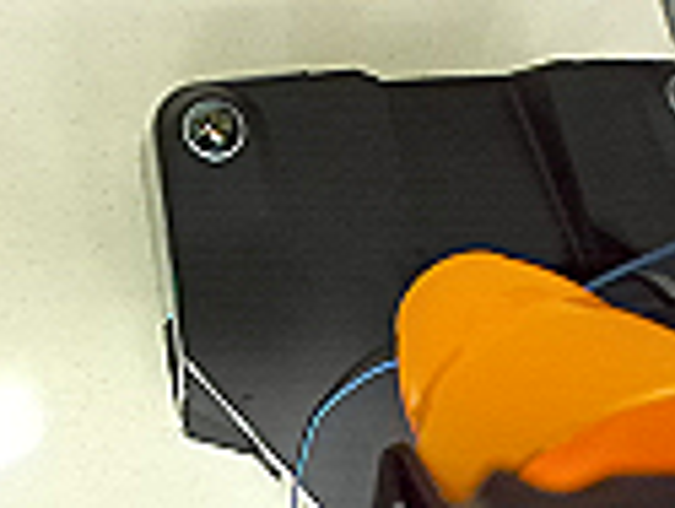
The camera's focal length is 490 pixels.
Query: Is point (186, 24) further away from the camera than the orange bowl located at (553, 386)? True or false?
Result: true
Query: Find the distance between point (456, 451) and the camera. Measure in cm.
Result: 13.4 centimeters
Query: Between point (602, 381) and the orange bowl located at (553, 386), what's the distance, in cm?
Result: 1.2 centimeters
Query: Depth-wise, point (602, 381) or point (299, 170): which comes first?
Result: point (602, 381)
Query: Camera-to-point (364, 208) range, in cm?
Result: 44.4 centimeters
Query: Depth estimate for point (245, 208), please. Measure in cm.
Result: 42.4 centimeters
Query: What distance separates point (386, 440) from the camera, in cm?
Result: 39.8 centimeters
